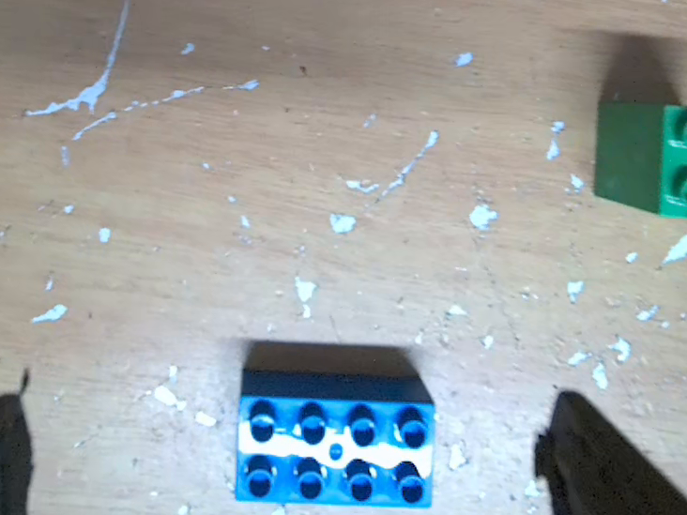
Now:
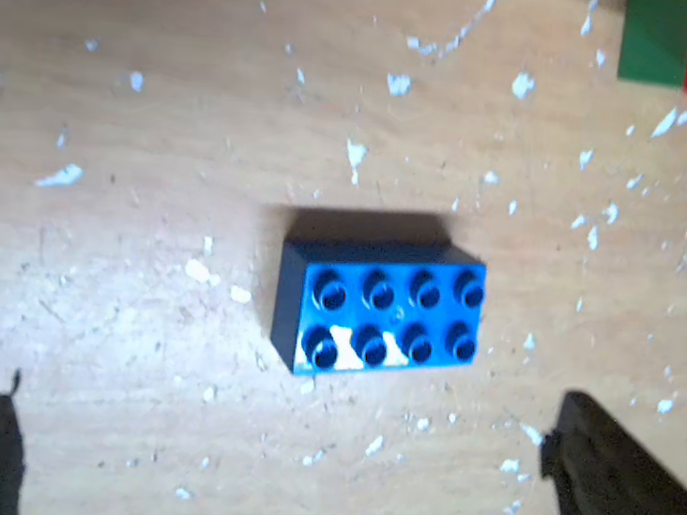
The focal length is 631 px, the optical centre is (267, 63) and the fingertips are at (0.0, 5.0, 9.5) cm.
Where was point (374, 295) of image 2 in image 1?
[305, 429]
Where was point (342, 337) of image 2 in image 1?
[281, 468]
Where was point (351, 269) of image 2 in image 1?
[285, 402]
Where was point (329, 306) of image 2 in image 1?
[259, 437]
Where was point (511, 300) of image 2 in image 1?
[502, 442]
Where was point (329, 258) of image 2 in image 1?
[263, 391]
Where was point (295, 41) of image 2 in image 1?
[237, 192]
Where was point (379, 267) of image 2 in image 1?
[314, 402]
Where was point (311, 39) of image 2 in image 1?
[252, 190]
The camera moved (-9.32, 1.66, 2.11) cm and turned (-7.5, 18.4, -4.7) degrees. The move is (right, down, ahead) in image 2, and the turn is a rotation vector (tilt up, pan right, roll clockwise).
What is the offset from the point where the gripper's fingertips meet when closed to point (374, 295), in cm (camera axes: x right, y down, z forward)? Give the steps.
Same point in image 1: (305, 429)
Lens distortion: small
Corrected for the turn = (305, 429) rotated by (7.5, -18.4, 4.7) degrees = (76, 331)
Parallax in x = 76 - 374 = -298 px
Pixels from centre = 76 - 267 = -191 px
Depth = (focal length · move right - pixels from centre · move ahead) / parallax = (631 · (-9.32) - (-191) · 2.11) / (-298) = (-5880.92 - (-403.01)) / (-298) = -5477.91 / (-298) = 18.4 cm
Right of the camera ≈ 3.1 cm
Down from the camera ≈ 6.3 cm
From the fingertips = (right, down, depth) - fingertips = (3.1, 6.3, 18.4) - (0.0, 5.0, 9.5) = (3.1, 1.3, 8.9) cm
Is that point where the fingertips would close? no
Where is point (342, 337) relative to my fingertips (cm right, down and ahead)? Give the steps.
Same point in image 1: (281, 468)
Lens distortion: small
Corrected for the turn = (281, 468) rotated by (7.5, -18.4, 4.7) degrees = (49, 368)
Parallax in x = 49 - 342 = -293 px
Pixels from centre = 49 - 267 = -218 px
Depth = (focal length · move right - pixels from centre · move ahead) / parallax = (631 · (-9.32) - (-218) · 2.11) / (-293) = (-5880.92 - (-459.98)) / (-293) = -5420.94 / (-293) = 18.5 cm
Right of the camera ≈ 2.2 cm
Down from the camera ≈ 7.5 cm
From the fingertips = (right, down, depth) - fingertips = (2.2, 7.5, 18.5) - (0.0, 5.0, 9.5) = (2.2, 2.5, 9.0) cm
Is that point where the fingertips would close? no
